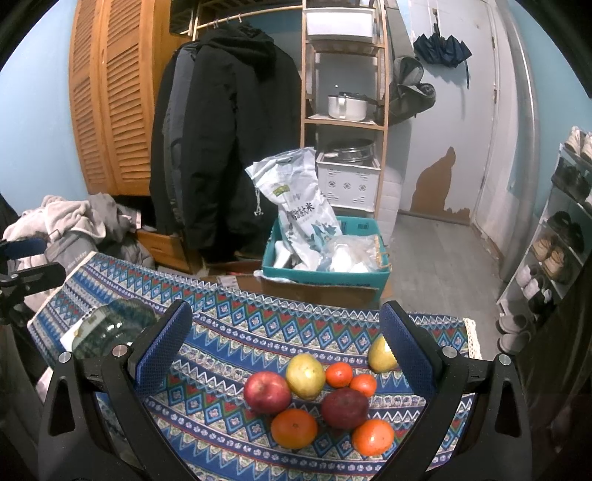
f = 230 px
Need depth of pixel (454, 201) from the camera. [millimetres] I'd estimate 1379 millimetres.
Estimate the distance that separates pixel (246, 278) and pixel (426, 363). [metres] Roughly 0.822 metres.
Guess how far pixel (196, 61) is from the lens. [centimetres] Somewhere near 49.8 centimetres.
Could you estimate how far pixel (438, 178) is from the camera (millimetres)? Close to 1335 millimetres.
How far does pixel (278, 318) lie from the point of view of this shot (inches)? 17.2 inches.
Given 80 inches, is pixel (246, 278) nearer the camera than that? yep
